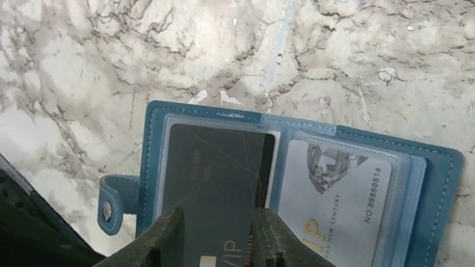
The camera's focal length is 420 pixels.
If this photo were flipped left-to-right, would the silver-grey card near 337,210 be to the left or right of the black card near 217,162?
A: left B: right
A
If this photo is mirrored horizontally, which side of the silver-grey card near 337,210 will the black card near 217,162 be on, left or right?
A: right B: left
A
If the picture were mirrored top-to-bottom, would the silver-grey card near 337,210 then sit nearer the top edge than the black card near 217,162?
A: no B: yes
B
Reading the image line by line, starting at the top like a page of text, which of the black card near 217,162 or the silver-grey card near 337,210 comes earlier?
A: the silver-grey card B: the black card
B
